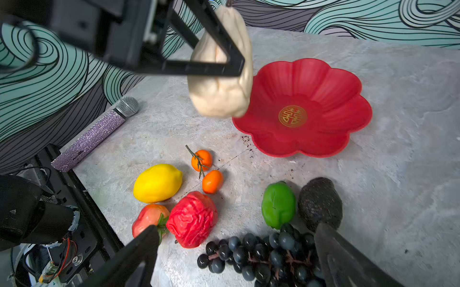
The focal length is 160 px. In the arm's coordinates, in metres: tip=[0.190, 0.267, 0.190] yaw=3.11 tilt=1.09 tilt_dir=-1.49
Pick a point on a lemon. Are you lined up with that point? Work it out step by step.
Lemon: at (158, 182)
Spot straight below the gripper: (257, 248)
Gap right in the picture ~ -0.161 m
Gap up in the picture ~ 0.092 m
Picture right, in the arm's axes = (cos(yaw), sin(yaw)) = (cos(3.11), sin(3.11)) = (-1.000, 0.032)
Picture up, in the arm's axes = (-sin(yaw), cos(yaw)) = (-0.032, -1.000)
Move = gap right * picture right + gap up * picture up = -0.161 * (-1.000, 0.032) + 0.092 * (-0.032, -1.000) = (0.158, -0.097) m
Goal = tip + move = (0.190, 0.267) + (0.158, -0.097) = (0.348, 0.170) m
Length of the move = sqrt(0.158**2 + (-0.097)**2) = 0.185 m
Lined up (within 0.02 m)? 0.185 >= 0.02, so no
